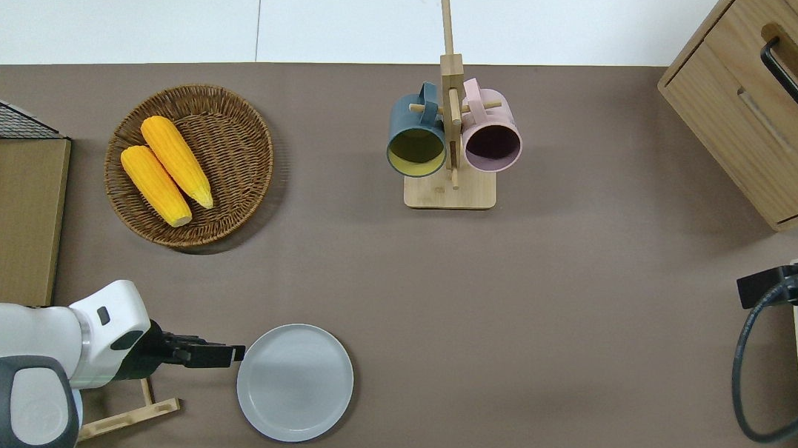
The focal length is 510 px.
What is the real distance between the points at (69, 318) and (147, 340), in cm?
8.7
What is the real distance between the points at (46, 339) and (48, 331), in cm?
0.8
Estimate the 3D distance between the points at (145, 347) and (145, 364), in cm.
2.1
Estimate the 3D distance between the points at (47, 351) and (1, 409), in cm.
7.5
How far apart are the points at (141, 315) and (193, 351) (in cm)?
9.3
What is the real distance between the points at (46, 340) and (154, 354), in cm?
11.8
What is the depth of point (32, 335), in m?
0.474
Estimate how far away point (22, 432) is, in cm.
42.8
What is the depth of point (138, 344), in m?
0.574
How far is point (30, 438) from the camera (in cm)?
43.2
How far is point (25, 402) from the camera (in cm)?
43.5
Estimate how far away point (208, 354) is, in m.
0.621
